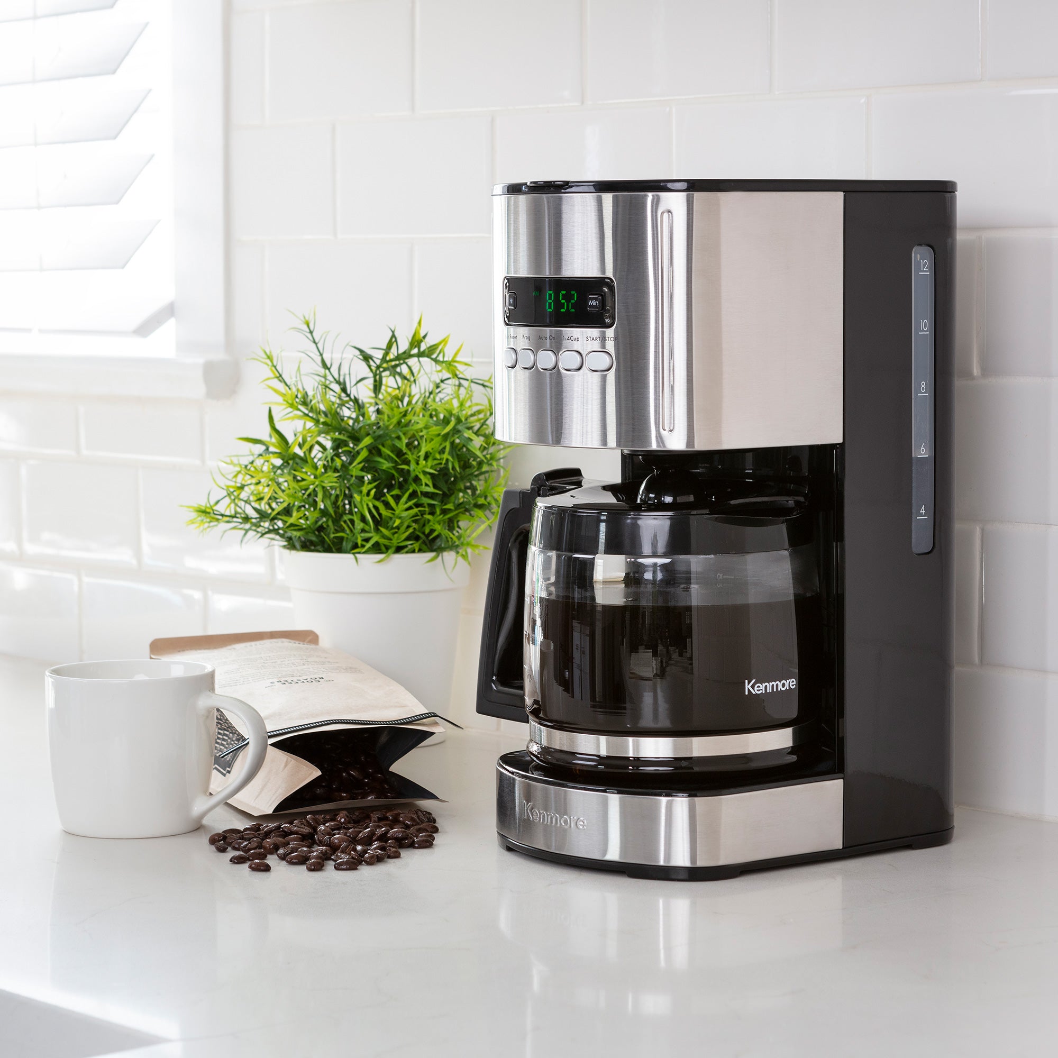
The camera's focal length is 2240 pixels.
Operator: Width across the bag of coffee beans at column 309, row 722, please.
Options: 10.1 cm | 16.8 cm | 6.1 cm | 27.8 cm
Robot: 10.1 cm
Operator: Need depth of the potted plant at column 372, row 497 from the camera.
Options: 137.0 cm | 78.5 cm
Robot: 137.0 cm
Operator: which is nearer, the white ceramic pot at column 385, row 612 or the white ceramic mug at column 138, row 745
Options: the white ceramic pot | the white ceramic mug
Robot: the white ceramic mug
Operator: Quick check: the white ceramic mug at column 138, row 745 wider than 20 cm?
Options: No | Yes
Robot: No
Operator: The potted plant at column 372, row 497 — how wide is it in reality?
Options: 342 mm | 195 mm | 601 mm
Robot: 195 mm
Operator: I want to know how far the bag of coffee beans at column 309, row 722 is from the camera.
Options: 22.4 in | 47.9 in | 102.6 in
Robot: 47.9 in
